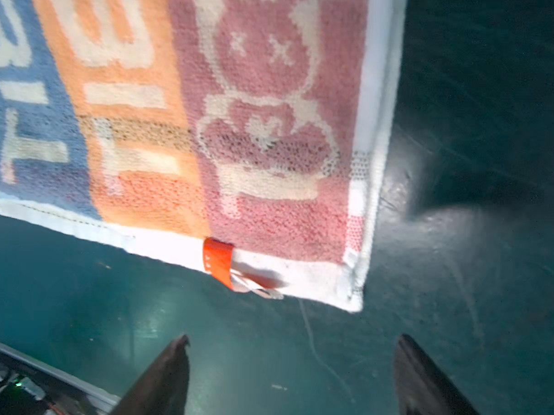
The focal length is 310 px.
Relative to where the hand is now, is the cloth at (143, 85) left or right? Left.
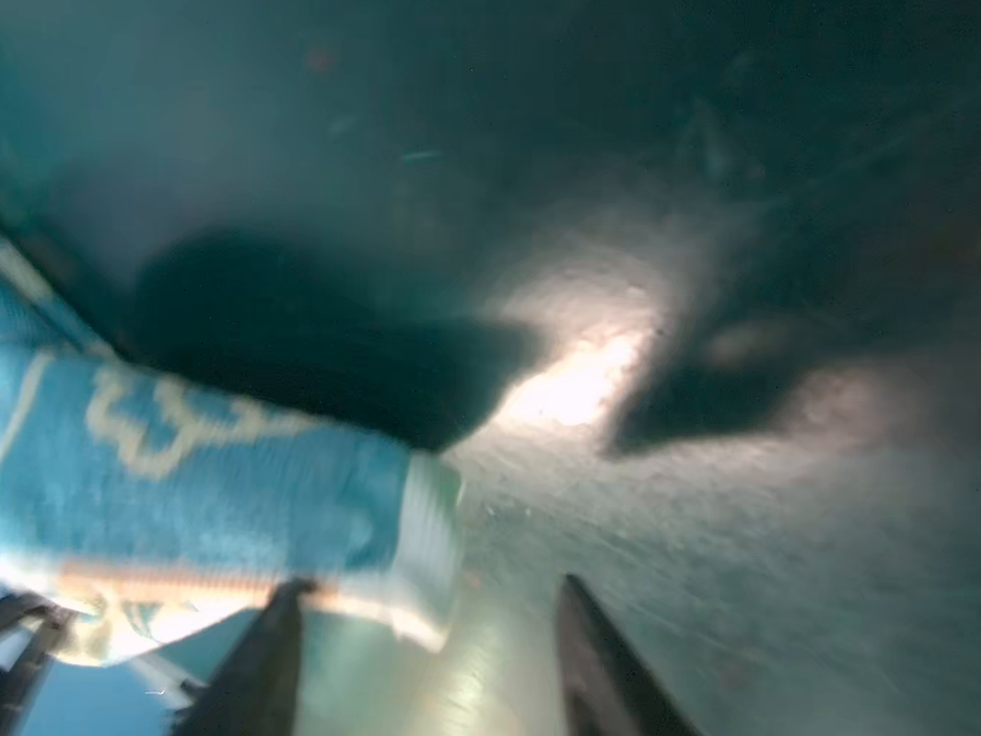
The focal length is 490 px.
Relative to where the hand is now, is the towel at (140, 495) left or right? Left.
